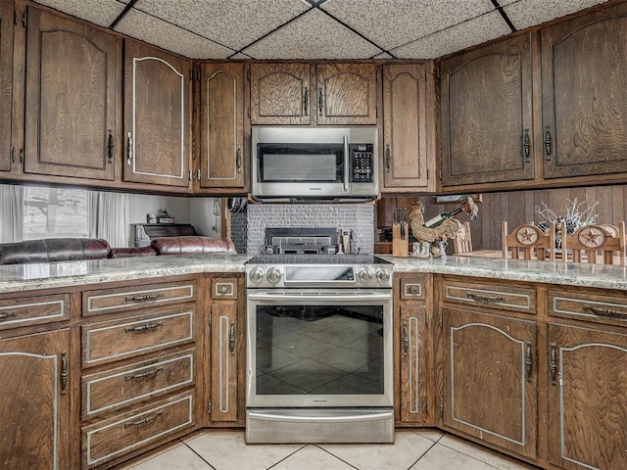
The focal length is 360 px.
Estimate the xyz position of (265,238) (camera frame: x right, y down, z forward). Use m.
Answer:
(-0.36, 0.03, 2.72)

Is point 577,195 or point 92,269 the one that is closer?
point 92,269

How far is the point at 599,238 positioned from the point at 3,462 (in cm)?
345

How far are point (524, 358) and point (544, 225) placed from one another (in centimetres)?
271

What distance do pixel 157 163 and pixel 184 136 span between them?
259mm

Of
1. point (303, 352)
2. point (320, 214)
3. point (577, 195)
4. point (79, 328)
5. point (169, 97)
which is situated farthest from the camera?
point (577, 195)

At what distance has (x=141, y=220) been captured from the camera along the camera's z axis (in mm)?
8148

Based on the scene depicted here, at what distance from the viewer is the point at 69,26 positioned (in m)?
1.86

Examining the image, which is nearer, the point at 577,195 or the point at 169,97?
the point at 169,97

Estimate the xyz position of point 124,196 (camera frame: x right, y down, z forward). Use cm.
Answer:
(-414, -85, 785)

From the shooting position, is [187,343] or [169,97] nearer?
[187,343]

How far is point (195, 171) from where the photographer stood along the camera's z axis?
236 cm

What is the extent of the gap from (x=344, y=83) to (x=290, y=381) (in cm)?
182

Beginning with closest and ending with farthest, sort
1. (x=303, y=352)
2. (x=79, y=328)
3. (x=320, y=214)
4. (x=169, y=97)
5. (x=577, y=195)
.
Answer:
1. (x=79, y=328)
2. (x=303, y=352)
3. (x=169, y=97)
4. (x=320, y=214)
5. (x=577, y=195)

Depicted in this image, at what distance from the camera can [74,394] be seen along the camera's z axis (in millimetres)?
1445

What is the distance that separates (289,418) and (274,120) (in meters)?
1.74

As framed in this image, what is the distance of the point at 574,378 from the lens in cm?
143

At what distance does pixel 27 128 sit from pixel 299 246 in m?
1.71

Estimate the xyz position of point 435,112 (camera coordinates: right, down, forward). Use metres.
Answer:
(0.79, -0.80, 2.31)

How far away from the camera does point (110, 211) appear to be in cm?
741

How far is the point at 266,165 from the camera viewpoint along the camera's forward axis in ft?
7.35

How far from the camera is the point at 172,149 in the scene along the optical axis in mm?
2258

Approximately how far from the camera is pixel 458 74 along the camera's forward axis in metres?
2.22
